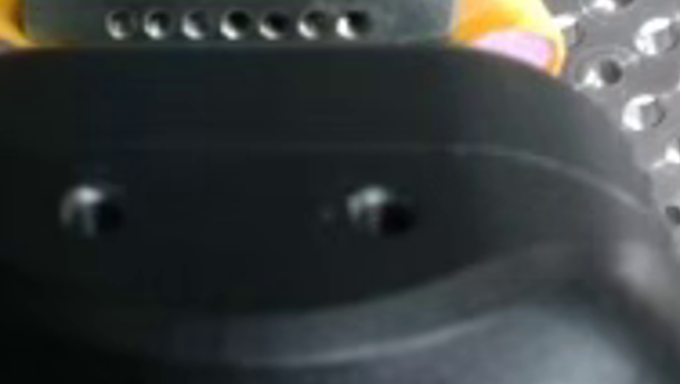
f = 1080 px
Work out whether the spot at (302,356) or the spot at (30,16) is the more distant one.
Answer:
The spot at (30,16).
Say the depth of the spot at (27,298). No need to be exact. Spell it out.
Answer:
Seven centimetres.
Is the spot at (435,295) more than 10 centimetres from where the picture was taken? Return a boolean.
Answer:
False
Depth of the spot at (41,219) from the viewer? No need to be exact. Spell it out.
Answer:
Seven centimetres.
